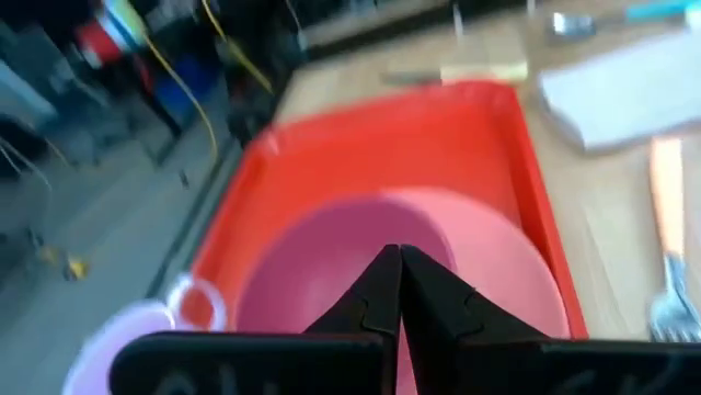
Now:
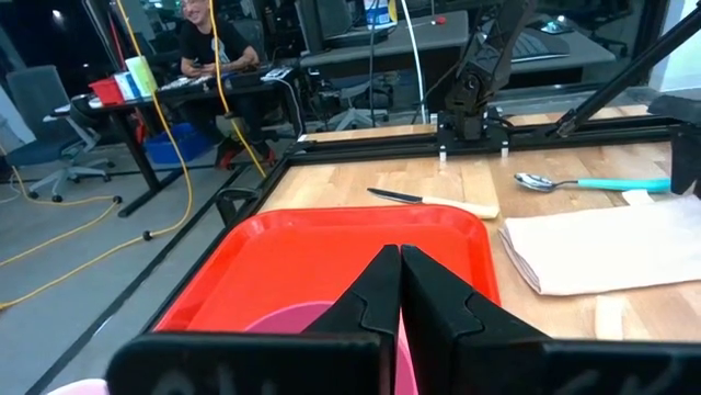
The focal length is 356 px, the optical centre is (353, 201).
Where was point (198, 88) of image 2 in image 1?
[188, 20]
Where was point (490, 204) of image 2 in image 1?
[519, 61]
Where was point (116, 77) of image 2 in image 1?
[103, 25]
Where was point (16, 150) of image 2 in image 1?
[43, 124]
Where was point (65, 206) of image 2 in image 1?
[104, 168]
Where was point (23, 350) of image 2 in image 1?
[116, 294]
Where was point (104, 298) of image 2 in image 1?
[165, 242]
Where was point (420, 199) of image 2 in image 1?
[438, 73]
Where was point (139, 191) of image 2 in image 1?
[164, 139]
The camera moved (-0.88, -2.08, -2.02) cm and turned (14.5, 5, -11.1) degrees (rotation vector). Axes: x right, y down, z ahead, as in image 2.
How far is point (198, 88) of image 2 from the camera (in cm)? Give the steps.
In image 1: (188, 20)
Lens distortion: small
Corrected for the turn = (188, 20) rotated by (-14.5, -5, 11.1) degrees = (195, 89)
Shift in x = 195 - 198 = -3 px, too small to triangulate
Depth ≈ 200.6 cm
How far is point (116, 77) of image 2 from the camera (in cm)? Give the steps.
In image 1: (103, 25)
Lens distortion: small
Corrected for the turn = (103, 25) rotated by (-14.5, -5, 11.1) degrees = (113, 75)
Shift in x = 113 - 116 = -3 px, too small to triangulate
Depth ≈ 209.8 cm
